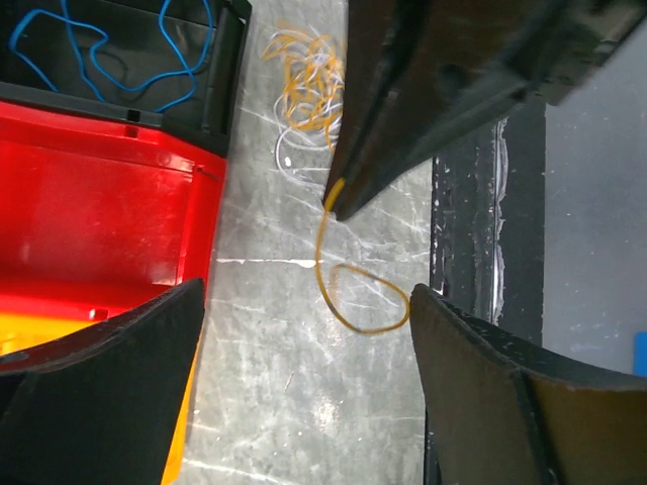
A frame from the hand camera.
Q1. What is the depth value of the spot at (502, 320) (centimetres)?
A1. 37.6 centimetres

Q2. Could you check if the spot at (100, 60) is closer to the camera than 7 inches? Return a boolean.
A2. false

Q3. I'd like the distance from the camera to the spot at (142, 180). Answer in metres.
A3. 0.311 metres

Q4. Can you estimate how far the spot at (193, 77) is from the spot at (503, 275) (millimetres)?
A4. 328 millimetres

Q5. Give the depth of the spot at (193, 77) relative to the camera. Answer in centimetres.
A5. 31.8 centimetres

